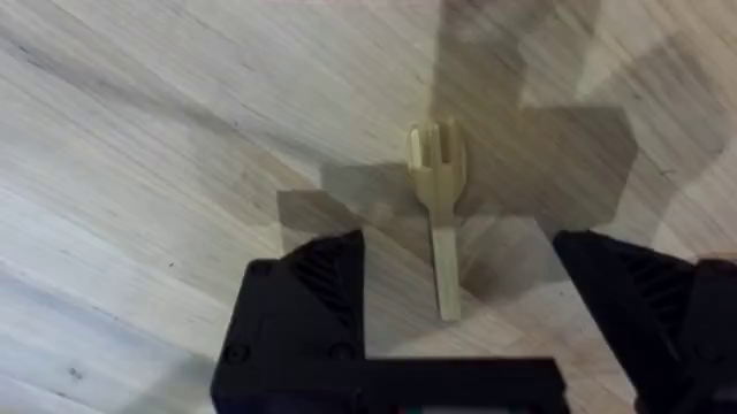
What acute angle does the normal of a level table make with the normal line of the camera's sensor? 31°.
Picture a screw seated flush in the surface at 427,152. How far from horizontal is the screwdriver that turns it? 85°.
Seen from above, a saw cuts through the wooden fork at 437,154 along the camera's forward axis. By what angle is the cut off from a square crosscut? 84°.
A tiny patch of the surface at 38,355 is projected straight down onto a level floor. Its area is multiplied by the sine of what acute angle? 90°.
